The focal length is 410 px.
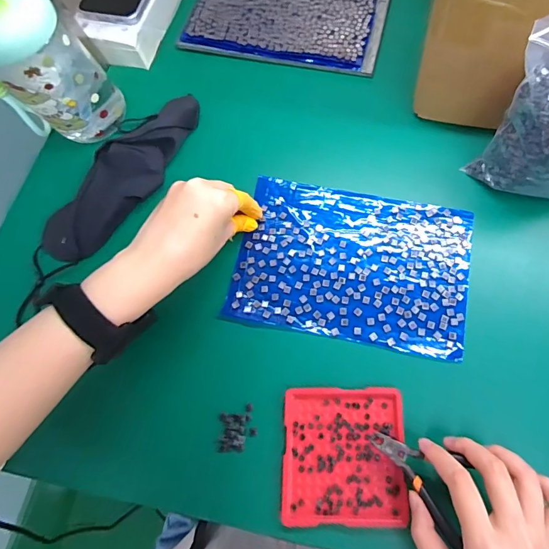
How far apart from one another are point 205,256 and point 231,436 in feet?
0.516

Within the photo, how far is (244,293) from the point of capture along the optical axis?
41.4cm

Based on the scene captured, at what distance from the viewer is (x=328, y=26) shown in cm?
47.6

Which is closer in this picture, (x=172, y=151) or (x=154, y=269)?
(x=154, y=269)

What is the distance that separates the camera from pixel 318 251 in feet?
1.353

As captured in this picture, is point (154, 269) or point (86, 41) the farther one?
point (86, 41)

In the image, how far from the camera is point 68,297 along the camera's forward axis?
0.331 meters

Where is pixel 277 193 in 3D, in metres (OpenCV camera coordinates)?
(0.005, -0.090, 0.435)

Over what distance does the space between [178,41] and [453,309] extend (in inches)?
18.17

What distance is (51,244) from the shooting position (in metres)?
0.465

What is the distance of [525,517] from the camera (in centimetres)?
27.1

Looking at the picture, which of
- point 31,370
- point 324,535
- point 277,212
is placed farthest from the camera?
point 277,212

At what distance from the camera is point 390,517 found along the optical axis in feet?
1.135

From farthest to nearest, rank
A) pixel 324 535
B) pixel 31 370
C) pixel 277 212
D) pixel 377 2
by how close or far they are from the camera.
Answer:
pixel 377 2 > pixel 277 212 > pixel 324 535 > pixel 31 370

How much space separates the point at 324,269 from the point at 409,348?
10.9 centimetres

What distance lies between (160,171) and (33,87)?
0.135 meters

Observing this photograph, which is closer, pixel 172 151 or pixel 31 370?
pixel 31 370

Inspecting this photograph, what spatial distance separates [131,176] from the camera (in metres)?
0.456

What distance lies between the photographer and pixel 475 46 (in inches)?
12.70

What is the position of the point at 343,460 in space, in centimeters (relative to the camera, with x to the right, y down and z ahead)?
(6.1, 15.4, 36.2)

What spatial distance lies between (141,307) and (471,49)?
0.361 m

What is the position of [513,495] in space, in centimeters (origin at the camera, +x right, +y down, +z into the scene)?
(16.1, 14.6, 27.4)

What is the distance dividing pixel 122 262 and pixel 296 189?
0.611ft
